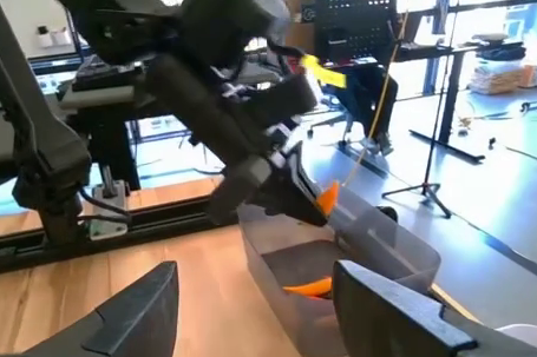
Prompt: Measure the gap from the fingertips to the dark grey plastic bin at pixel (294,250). Give it in inches. Reply in plain English.
Response: The dark grey plastic bin is located 15.8 inches from the end effector's fingertips.

